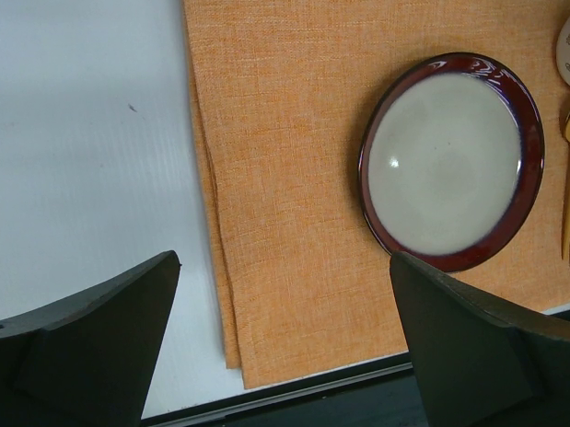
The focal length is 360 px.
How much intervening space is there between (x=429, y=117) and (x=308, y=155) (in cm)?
12.0

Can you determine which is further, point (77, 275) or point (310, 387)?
point (310, 387)

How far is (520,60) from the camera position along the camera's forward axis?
1.153 ft

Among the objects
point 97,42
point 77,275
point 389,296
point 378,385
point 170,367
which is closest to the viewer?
point 97,42

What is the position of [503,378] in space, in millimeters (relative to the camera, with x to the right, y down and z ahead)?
(44, 33, 71)

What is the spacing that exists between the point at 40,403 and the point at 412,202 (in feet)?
1.06

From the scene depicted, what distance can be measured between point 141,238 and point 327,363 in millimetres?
205

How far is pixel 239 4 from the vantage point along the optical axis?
26.6 cm

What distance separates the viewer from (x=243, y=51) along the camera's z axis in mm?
275

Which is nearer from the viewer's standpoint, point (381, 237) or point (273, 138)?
point (273, 138)

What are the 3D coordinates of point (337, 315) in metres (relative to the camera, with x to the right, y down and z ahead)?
(0.050, 0.097, 0.342)

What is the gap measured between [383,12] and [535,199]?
0.24m

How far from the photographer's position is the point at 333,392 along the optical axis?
1.220ft

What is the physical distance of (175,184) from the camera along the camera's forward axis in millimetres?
294

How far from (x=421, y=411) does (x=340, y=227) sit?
243mm

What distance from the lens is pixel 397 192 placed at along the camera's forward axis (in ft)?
1.10

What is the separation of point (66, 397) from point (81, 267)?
24.3 cm

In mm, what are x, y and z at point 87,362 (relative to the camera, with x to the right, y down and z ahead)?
(-46, 34, 83)

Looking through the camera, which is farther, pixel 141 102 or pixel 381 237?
pixel 381 237

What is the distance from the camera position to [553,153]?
382mm

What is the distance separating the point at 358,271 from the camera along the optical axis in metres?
0.35

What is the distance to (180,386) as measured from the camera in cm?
32.7

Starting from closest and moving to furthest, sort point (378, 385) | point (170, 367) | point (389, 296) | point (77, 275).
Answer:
point (77, 275) → point (170, 367) → point (389, 296) → point (378, 385)
